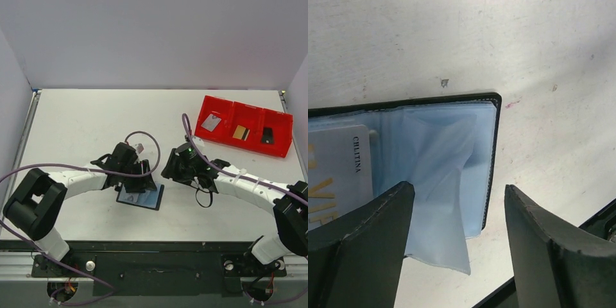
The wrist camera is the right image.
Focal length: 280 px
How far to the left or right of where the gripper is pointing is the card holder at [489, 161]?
Close to 19 millimeters to the right.
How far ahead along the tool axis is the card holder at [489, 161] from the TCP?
29 millimeters forward.
